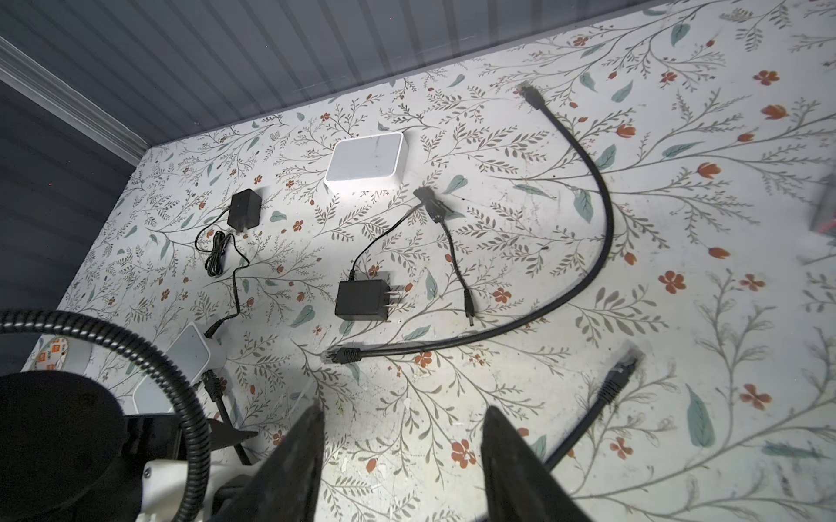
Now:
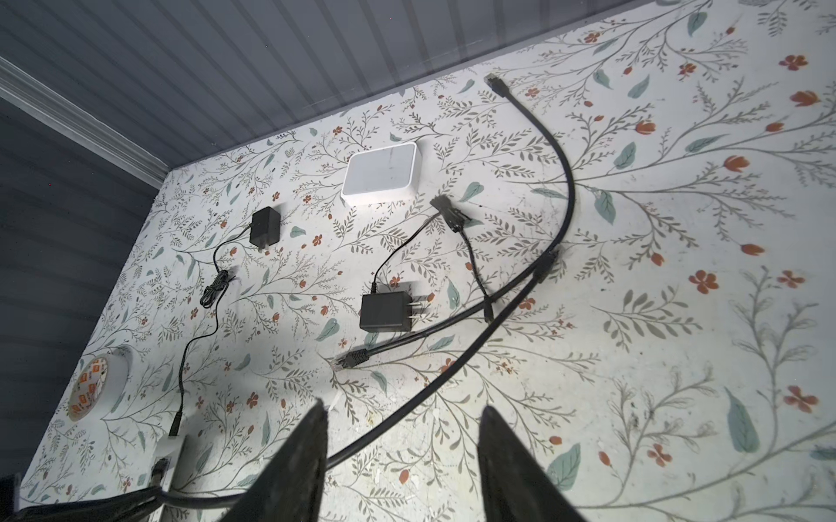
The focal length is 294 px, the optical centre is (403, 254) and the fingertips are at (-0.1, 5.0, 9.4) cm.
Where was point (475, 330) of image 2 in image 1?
[450, 321]
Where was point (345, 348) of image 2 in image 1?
[320, 335]
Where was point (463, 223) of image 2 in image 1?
[445, 215]
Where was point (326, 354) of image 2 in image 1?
[300, 340]
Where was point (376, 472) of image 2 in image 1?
[343, 460]
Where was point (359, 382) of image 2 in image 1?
[331, 369]
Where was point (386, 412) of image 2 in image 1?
[357, 400]
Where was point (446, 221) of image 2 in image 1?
[428, 212]
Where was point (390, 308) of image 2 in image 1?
[367, 296]
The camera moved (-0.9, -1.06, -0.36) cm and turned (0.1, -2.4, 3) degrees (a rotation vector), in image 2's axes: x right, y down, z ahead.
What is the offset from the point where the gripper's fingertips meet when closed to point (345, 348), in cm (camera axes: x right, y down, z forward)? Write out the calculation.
In image 1: (320, 335)
Lens distortion: small
With the camera's turn undone = (320, 335) rotated by (-0.1, 2.4, -3) degrees = (337, 339)
Parallax in y = 339 − 348 = -9 px, too small to triangulate
Estimated depth ≈ 32.8 cm
Right of the camera ≈ -6.4 cm
Down from the camera ≈ 9.8 cm
Offset = (right, down, depth) − fingertips = (-6.4, 9.8, 32.8) − (-0.1, 5.0, 9.4) = (-6.3, 4.8, 23.4) cm
If I closed now, would that point be between the fingertips? no
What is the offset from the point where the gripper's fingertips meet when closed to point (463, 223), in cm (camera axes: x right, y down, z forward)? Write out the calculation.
In image 1: (445, 215)
Lens distortion: small
With the camera's turn undone = (445, 215) rotated by (-0.1, 2.4, -3) degrees = (456, 213)
Parallax in y = 213 − 223 = -10 px
Pixels from centre = 213 − 254 = -41 px
Depth = (focal length × move down − pixels from centre × move ahead) ÷ parallax = (294 × (-1.06) − (-41) × (-0.36)) ÷ (-10) = (-311.64 − 14.76) ÷ (-10) = -326.4 ÷ (-10) = 32.6 cm
Right of the camera ≈ 6.7 cm
Down from the camera ≈ -3.2 cm
Offset = (right, down, depth) − fingertips = (6.7, -3.2, 32.6) − (-0.1, 5.0, 9.4) = (6.8, -8.2, 23.2) cm
If I closed now, would that point be between the fingertips? no
